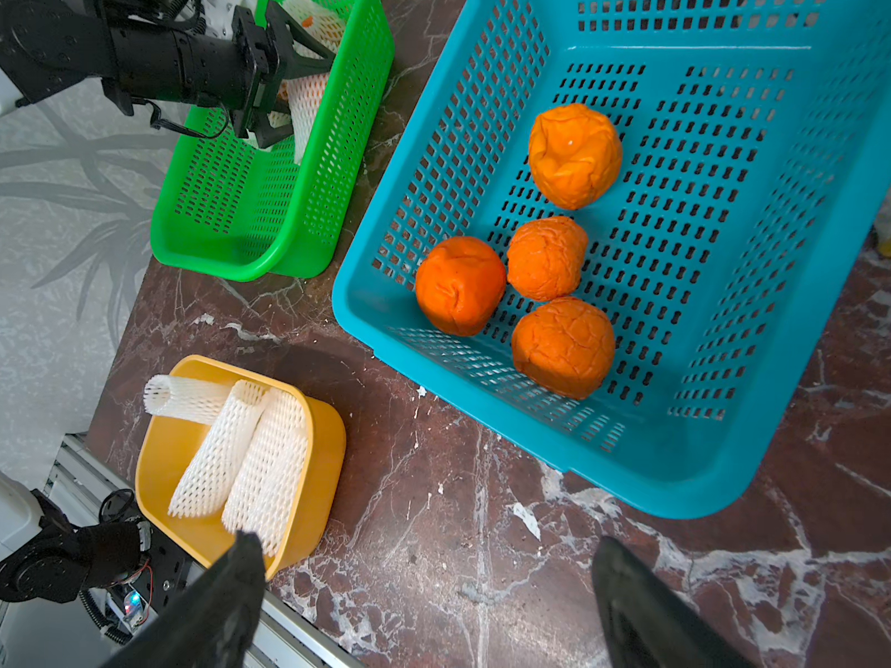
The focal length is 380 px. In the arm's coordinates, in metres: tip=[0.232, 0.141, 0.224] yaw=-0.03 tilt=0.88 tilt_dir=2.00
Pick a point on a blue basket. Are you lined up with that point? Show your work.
Blue basket: pixel (764, 101)
Where the gripper would land, going straight down: (563, 494)
Gap right in the picture ≈ 0.163 m
Gap up in the picture ≈ 0.256 m
Picture right, in the arm's axes = (cos(yaw), sin(yaw)) = (cos(-0.03), sin(-0.03)) = (1.000, -0.030)
Picture up, in the arm's axes = (-sin(yaw), cos(yaw)) = (0.030, 1.000)
Move = gap right × picture right + gap up × picture up = 0.163 × (1.000, -0.030) + 0.256 × (0.030, 1.000) = (0.171, 0.251) m
Target = tip + move = (0.232, 0.141) + (0.171, 0.251) = (0.403, 0.392) m
Length of the move = √(0.171² + 0.251²) = 0.304 m
Lined up (within 0.02 m)? 0.304 ≥ 0.02, so no
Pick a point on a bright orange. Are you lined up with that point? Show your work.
Bright orange: pixel (460, 281)
Where the gripper would land, going straight down: (563, 494)
Gap right in the picture ≈ -0.049 m
Gap up in the picture ≈ 0.139 m
Picture right, in the arm's axes = (cos(yaw), sin(yaw)) = (cos(-0.03), sin(-0.03)) = (1.000, -0.030)
Picture up, in the arm's axes = (-sin(yaw), cos(yaw)) = (0.030, 1.000)
Move = gap right × picture right + gap up × picture up = -0.049 × (1.000, -0.030) + 0.139 × (0.030, 1.000) = (-0.045, 0.140) m
Target = tip + move = (0.232, 0.141) + (-0.045, 0.140) = (0.187, 0.281) m
Length of the move = √((-0.045)² + 0.140²) = 0.147 m
Lined up (within 0.02 m)? 0.147 ≥ 0.02, so no
